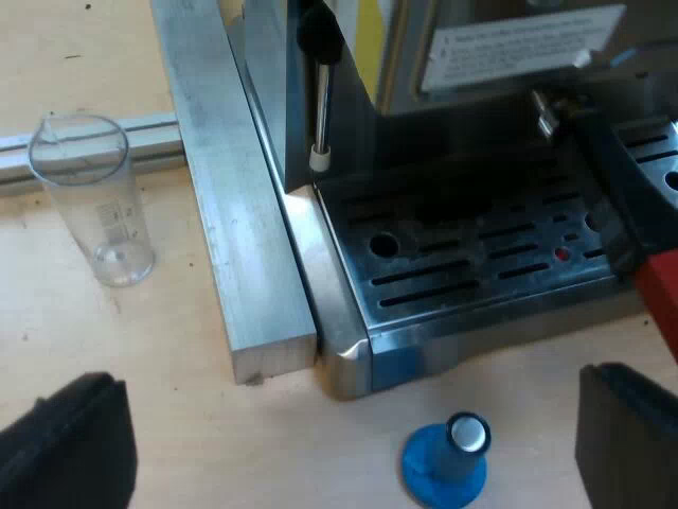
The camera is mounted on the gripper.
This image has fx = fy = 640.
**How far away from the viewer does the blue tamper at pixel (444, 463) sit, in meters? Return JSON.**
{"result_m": 0.351}

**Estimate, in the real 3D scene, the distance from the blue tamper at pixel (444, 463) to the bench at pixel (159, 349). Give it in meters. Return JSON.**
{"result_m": 0.195}

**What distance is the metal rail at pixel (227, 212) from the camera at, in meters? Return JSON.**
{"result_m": 0.416}

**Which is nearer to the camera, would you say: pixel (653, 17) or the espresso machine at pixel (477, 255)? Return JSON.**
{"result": "pixel (653, 17)"}

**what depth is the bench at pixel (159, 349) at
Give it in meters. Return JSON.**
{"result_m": 0.419}

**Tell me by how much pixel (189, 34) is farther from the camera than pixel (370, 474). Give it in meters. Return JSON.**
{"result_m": 0.110}

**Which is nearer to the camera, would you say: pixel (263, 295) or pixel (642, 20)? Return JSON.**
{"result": "pixel (642, 20)"}

